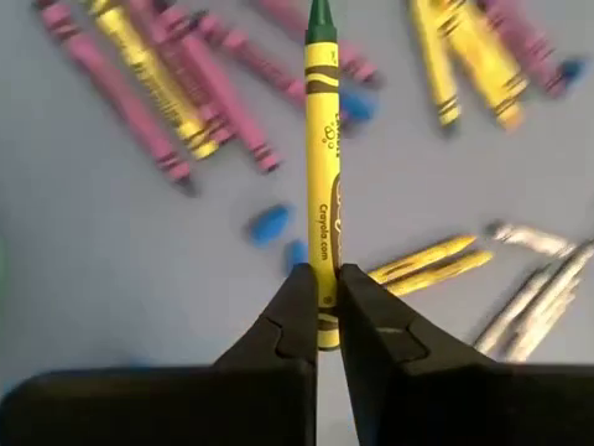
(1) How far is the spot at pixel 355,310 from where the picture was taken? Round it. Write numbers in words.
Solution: eight centimetres
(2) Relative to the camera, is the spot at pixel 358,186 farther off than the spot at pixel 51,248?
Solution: yes
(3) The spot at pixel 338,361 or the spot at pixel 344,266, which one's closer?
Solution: the spot at pixel 344,266
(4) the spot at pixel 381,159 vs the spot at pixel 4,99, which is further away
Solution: the spot at pixel 381,159
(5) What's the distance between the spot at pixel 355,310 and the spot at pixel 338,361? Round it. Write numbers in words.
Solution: nineteen centimetres
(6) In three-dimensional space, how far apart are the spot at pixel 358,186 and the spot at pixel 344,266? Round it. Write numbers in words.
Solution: twelve centimetres
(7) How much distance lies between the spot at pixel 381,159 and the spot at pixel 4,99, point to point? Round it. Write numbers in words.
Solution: seventeen centimetres
